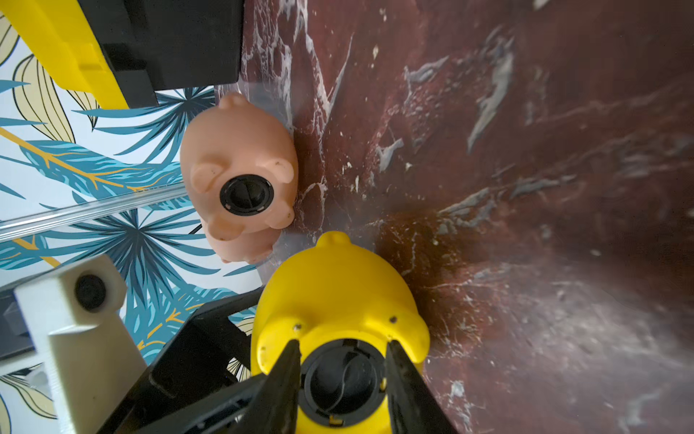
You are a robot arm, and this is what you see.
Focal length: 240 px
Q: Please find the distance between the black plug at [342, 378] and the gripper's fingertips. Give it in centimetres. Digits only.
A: 3.0
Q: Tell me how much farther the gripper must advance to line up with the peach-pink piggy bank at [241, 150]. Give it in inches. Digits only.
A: 5.0
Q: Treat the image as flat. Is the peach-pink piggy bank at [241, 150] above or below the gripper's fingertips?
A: above
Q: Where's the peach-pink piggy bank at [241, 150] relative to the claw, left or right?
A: left
